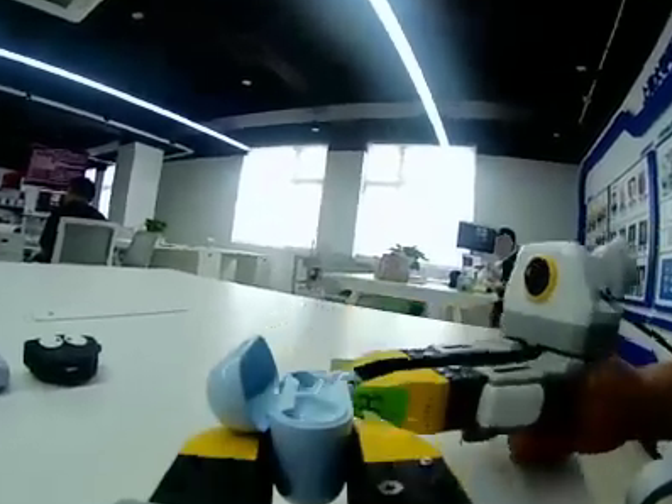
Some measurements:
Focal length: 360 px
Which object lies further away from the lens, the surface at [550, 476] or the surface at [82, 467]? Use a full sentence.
When the surface at [550, 476] and the surface at [82, 467] are compared by camera distance, the farther is the surface at [550, 476].
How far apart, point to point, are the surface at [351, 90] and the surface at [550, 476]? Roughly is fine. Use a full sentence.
The 3D distance between the surface at [351, 90] and the surface at [550, 476] comes to 14ft.
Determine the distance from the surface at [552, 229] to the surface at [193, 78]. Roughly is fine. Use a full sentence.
The real-world distance between the surface at [552, 229] and the surface at [193, 78] is approximately 16ft.
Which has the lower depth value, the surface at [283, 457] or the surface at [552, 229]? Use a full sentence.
Looking at the surface at [283, 457] and the surface at [552, 229], what sits nearer the lens is the surface at [283, 457].
